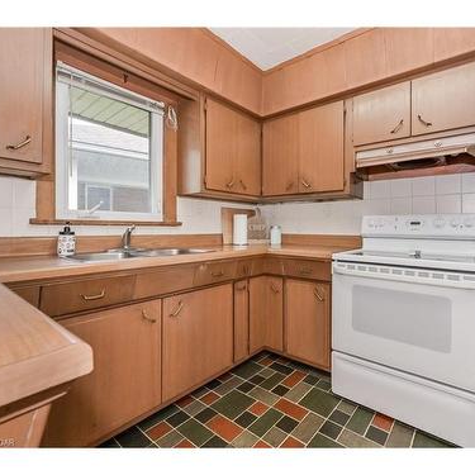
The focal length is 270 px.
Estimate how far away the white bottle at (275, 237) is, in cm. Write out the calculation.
Edges: (276, 225), (276, 246)
Real size ≈ 20.8 cm
Size in pixels = 246 − 225 = 21 px
Distance = focal length × real size / size in pixels = 270 × 20.8 / 21 = 267.4 cm
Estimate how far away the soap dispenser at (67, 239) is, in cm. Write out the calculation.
Edges: (66, 221), (66, 257)
Real size ≈ 19.4 cm
Size in pixels = 257 − 221 = 36 px
Distance = focal length × real size / size in pixels = 270 × 19.4 / 36 = 145.5 cm
